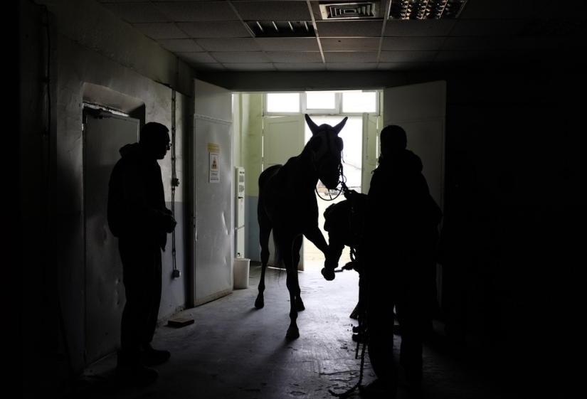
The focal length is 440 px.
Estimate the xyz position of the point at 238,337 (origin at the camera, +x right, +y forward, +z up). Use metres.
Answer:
(-0.51, 4.07, -1.28)

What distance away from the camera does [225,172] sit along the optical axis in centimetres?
578

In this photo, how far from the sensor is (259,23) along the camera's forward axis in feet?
13.7

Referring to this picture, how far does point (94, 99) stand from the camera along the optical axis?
3574mm

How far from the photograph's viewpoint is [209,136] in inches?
213

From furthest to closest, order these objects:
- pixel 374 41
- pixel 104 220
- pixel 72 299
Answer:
pixel 374 41
pixel 104 220
pixel 72 299

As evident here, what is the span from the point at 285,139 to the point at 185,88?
9.23 ft

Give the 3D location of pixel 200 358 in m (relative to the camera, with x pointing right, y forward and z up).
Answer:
(-0.75, 3.53, -1.27)

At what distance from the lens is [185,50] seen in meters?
4.92

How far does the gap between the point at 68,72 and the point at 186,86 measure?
2.48m

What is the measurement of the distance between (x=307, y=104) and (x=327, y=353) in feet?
20.4

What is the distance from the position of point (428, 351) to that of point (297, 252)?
1846 millimetres

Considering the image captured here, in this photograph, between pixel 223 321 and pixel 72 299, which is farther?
pixel 223 321

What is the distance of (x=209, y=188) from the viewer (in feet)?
17.8

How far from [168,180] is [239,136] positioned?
10.5 ft

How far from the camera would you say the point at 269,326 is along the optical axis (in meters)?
4.41

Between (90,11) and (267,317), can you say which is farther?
(267,317)

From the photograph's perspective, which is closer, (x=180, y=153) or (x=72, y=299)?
(x=72, y=299)

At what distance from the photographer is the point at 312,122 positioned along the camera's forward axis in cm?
425

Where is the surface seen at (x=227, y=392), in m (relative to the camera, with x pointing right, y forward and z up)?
(-0.43, 2.89, -1.27)

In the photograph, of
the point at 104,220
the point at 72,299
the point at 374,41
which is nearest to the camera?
the point at 72,299

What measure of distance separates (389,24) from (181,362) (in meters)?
3.45

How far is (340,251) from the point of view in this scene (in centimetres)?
394
